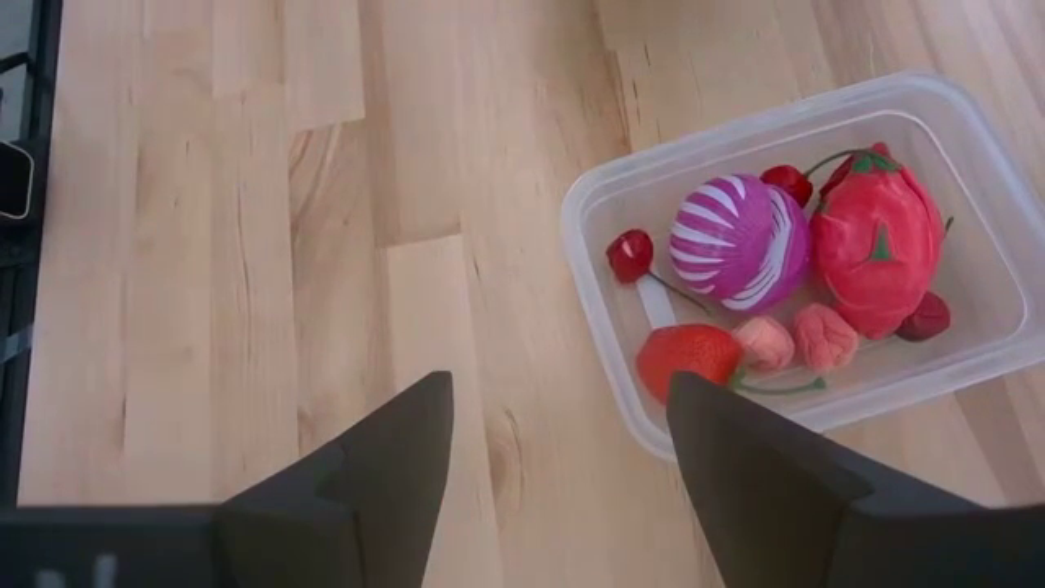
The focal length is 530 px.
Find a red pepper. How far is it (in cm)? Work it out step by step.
Position in the image: (876, 222)
Opposite edges: (821, 190), (924, 292)
Apparent span = √((924 − 821)² + (292 − 190)²) = 145 px
True span ≈ 5.8 cm
Depth = focal length × true span ÷ apparent span = 530 × 5.8 ÷ 145 = 21.2 cm
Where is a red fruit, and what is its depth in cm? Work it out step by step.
Position in the image: (629, 252)
Opposite edges: (611, 266), (652, 245)
Apparent span = √((652 − 611)² + (266 − 245)²) = 46 px
True span ≈ 2.1 cm
Depth = focal length × true span ÷ apparent span = 530 × 2.1 ÷ 46 = 24.2 cm
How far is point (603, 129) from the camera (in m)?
0.279
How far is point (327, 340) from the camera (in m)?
0.266
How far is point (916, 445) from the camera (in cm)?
22.8
